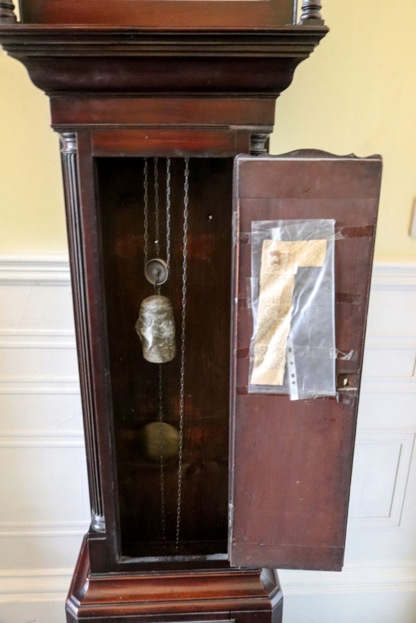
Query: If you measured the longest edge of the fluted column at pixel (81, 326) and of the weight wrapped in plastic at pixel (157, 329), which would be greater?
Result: The fluted column.
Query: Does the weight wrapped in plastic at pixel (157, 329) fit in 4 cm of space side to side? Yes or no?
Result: No.
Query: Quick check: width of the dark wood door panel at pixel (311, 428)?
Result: 25 cm.
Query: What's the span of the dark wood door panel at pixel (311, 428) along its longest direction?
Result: 84 cm.
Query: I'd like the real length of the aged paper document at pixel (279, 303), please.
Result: 28 cm.
